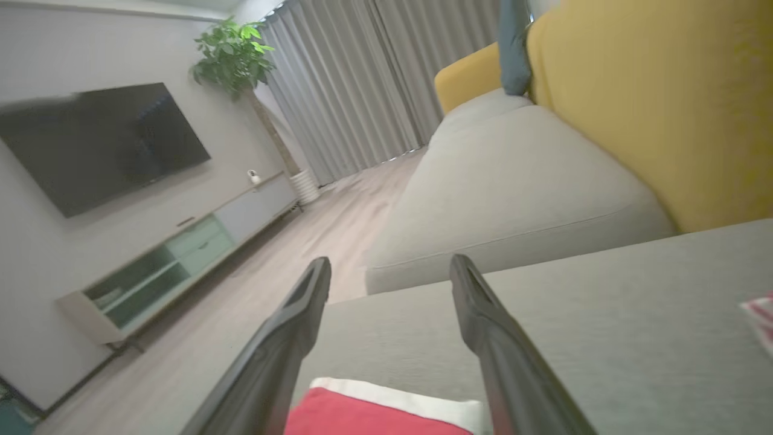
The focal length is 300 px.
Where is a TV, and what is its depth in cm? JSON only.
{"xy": [98, 142], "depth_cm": 194.3}
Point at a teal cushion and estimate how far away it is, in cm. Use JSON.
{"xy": [511, 22], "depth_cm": 141.3}
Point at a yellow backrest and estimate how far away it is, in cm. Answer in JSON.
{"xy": [653, 67], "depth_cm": 41.3}
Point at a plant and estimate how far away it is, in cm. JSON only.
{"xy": [234, 67], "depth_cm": 292.0}
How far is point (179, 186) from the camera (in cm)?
245.5
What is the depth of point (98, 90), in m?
2.00
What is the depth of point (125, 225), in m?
2.05
